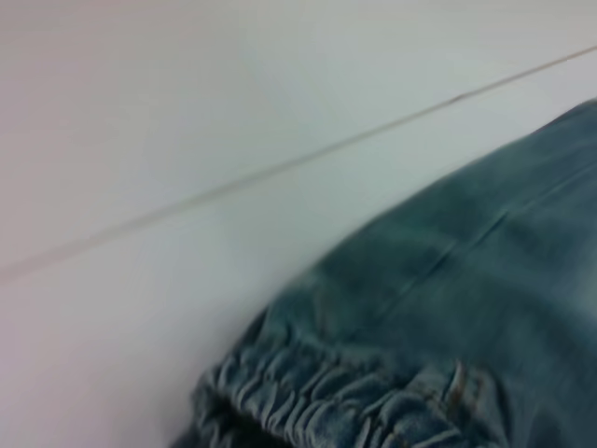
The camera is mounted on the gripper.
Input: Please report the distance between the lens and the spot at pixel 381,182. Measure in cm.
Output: 42.7cm.
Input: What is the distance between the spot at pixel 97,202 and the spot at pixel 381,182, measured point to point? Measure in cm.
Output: 20.4cm.
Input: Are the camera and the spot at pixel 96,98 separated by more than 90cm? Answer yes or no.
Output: No.
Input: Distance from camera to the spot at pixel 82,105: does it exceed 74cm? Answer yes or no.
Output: No.
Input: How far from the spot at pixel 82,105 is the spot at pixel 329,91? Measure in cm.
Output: 20.6cm.
